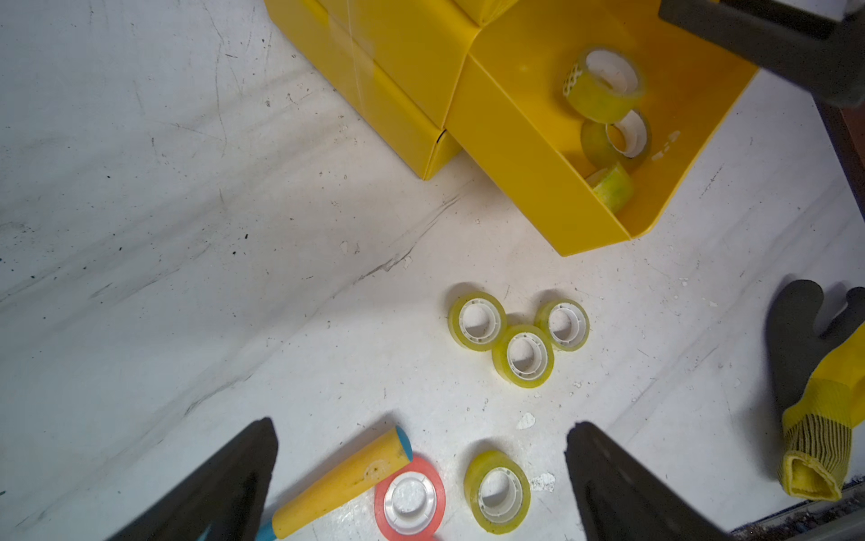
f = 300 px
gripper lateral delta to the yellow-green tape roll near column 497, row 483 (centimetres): right 6
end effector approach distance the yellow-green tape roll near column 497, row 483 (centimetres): 8
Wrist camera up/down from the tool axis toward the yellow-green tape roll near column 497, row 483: down
